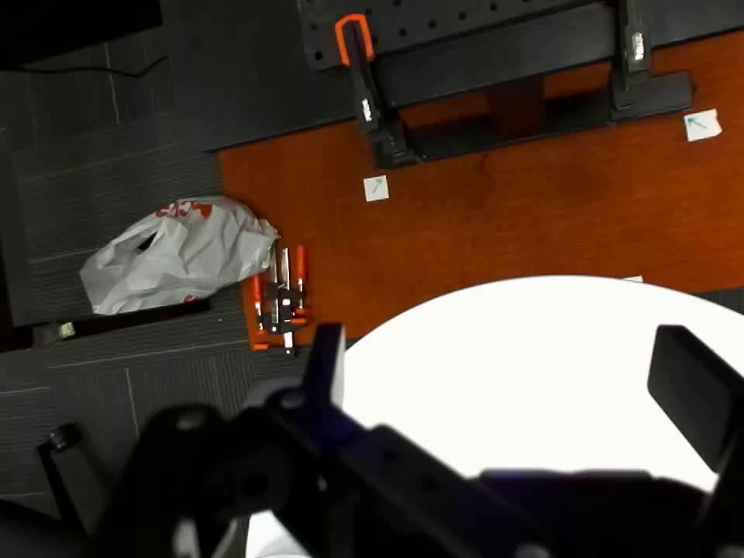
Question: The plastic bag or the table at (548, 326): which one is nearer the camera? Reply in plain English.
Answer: It looks like the table is nearer.

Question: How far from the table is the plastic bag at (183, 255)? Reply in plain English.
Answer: 0.877 m or so.

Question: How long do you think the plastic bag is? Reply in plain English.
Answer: I'd say 0.398 m.

